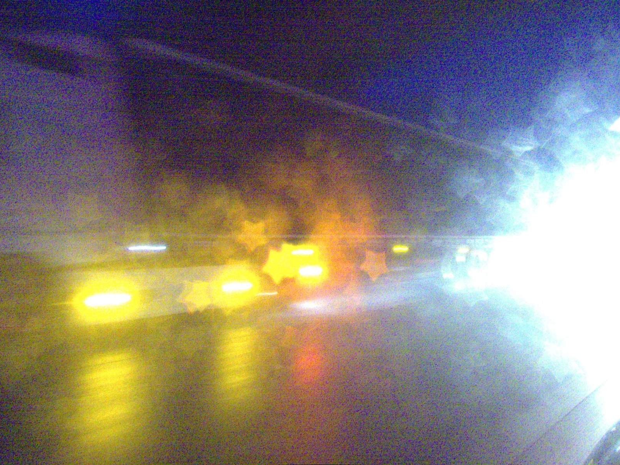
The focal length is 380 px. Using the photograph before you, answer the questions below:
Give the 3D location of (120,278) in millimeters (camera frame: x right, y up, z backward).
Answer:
(-2546, -598, -5277)

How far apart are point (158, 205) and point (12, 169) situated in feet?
5.51

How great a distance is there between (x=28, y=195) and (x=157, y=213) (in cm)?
150

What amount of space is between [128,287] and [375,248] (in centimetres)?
484

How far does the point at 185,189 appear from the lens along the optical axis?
588 cm

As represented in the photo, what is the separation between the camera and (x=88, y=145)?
5.07 m

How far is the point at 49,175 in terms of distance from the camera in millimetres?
4803

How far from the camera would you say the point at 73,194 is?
4.95 metres

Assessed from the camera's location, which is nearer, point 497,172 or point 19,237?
point 19,237

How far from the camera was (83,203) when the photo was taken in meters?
5.01

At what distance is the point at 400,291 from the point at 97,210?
6694 millimetres

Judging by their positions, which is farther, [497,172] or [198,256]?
[497,172]

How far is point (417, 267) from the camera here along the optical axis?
9.38 m

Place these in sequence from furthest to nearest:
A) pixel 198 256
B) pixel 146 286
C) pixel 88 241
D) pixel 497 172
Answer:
pixel 497 172 → pixel 198 256 → pixel 146 286 → pixel 88 241

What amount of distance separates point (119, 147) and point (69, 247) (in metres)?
1.41

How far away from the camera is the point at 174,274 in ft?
18.8

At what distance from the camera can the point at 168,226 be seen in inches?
223

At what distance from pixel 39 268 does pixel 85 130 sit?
1829 millimetres

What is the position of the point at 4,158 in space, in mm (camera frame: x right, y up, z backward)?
(-3510, 823, -4542)

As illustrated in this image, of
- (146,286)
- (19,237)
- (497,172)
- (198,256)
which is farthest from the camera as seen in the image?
(497,172)

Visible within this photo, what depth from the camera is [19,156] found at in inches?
183

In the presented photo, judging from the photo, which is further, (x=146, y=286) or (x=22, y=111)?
(x=146, y=286)

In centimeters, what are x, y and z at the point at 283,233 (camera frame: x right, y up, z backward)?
(-47, -2, -683)
